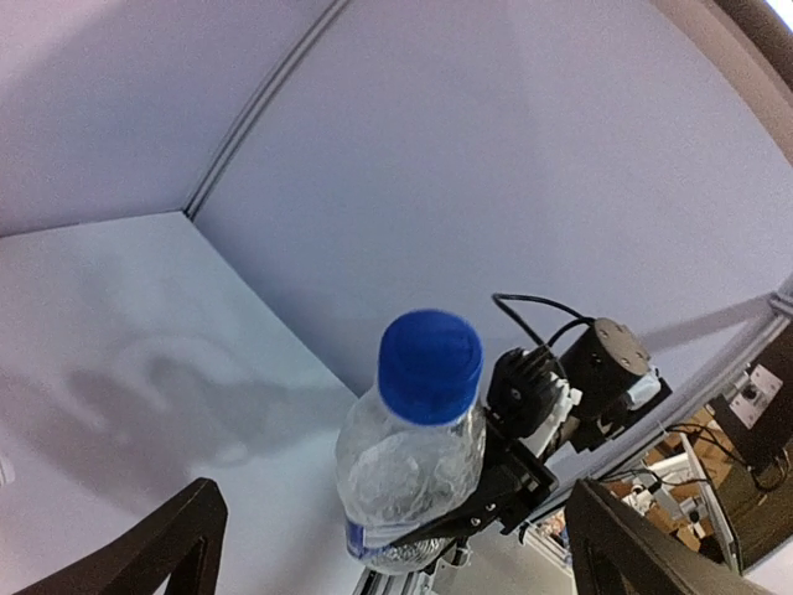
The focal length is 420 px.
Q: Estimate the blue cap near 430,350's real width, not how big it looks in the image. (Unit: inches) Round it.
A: I'd say 1 in.
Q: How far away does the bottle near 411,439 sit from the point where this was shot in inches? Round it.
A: Roughly 5 in from the viewpoint.
